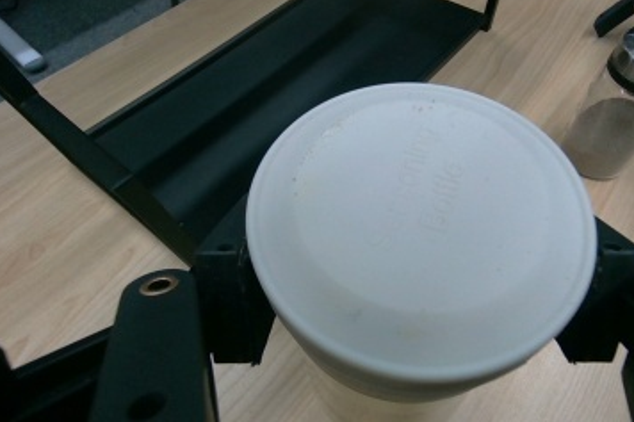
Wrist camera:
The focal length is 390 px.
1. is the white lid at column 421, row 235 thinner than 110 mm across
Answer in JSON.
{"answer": true}
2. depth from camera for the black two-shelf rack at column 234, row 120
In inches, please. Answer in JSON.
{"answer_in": 14.3}
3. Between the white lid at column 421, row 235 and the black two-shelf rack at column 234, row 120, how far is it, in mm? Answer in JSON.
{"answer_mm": 331}
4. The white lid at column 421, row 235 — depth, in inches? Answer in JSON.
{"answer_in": 3.0}
